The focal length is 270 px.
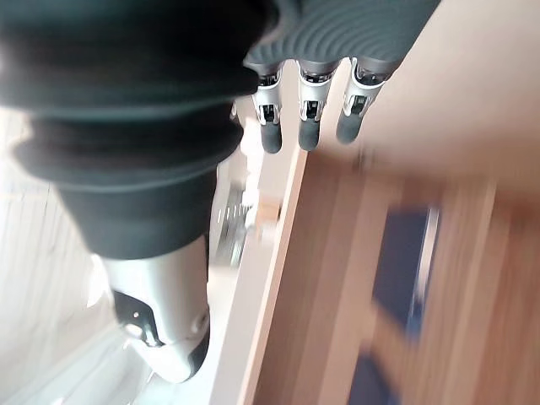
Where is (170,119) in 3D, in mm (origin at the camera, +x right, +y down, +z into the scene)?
(-17, -19, 53)

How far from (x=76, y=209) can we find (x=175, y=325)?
41mm

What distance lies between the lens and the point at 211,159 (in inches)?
2.41

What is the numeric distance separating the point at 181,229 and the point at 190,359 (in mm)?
45

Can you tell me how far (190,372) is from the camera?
86mm

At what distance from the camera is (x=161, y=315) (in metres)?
0.075

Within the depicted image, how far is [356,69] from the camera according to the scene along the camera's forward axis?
0.125 meters

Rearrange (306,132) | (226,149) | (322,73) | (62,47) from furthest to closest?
(306,132) → (322,73) → (226,149) → (62,47)

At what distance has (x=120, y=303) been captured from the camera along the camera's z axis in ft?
0.246

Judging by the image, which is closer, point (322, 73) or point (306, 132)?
point (322, 73)

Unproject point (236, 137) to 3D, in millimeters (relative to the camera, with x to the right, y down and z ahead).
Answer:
(-5, -20, 67)

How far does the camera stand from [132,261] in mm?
68

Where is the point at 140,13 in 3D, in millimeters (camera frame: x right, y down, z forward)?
(-18, -32, 42)

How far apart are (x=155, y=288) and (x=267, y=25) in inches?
2.71

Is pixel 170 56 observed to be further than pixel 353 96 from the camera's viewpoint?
No

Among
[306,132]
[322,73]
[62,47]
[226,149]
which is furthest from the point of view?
[306,132]

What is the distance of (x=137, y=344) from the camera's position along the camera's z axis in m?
0.080

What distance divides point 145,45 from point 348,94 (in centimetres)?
13.4

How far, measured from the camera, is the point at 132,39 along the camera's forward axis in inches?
1.70

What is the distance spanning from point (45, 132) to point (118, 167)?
0.048ft

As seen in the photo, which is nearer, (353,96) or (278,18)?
(278,18)

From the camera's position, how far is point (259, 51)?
8.0 centimetres

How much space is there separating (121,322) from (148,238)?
0.031m
